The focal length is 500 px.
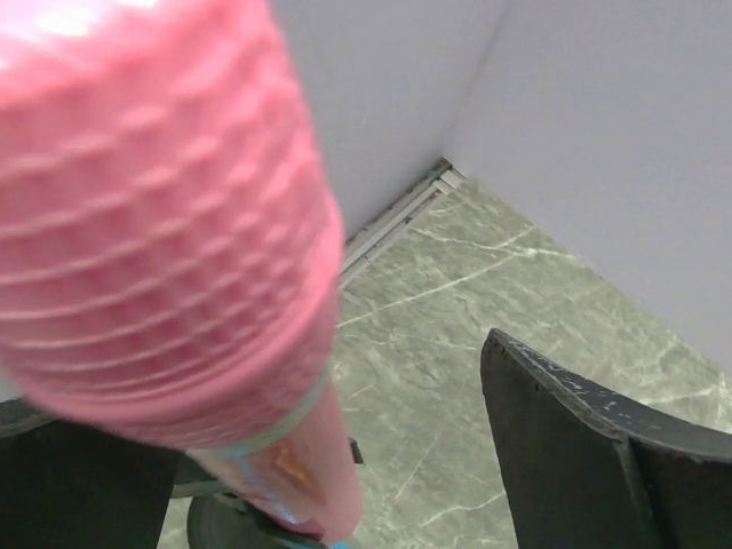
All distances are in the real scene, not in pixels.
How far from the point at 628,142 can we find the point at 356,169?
0.984ft

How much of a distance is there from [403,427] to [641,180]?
0.38 metres

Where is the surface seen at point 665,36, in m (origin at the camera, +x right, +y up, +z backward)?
(0.277, 0.221, -0.455)

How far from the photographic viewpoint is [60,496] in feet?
0.26

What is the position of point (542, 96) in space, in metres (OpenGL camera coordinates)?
(0.204, 0.206, -0.571)

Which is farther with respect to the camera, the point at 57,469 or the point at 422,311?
the point at 422,311

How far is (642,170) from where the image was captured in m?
0.54

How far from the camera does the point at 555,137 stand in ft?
1.93

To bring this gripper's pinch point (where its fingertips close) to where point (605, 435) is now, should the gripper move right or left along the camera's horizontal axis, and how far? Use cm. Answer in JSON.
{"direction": "right", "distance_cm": 4.3}

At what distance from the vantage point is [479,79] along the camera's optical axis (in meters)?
0.61

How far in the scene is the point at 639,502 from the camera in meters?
0.07

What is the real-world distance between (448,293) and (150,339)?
1.845ft

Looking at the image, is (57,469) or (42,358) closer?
(42,358)

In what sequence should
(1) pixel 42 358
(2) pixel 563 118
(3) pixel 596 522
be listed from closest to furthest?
(1) pixel 42 358
(3) pixel 596 522
(2) pixel 563 118

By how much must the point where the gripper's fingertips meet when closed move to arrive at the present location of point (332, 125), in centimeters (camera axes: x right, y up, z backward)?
(-2.0, 13.9, -25.0)

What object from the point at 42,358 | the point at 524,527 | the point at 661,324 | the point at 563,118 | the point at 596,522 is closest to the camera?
the point at 42,358

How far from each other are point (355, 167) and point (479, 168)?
0.27 m

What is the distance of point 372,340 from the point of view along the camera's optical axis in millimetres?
551

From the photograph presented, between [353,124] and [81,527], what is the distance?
389 millimetres

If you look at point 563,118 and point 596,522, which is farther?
point 563,118

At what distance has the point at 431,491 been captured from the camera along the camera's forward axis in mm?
483

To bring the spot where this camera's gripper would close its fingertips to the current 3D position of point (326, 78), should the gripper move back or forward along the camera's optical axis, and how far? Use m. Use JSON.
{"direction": "forward", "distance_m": 0.199}

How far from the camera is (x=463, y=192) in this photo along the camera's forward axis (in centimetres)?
68.4

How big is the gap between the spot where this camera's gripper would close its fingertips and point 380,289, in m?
0.44

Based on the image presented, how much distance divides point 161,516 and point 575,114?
0.57 metres

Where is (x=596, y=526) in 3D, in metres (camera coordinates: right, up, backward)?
(0.036, -0.039, -0.077)

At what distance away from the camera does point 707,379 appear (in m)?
0.61
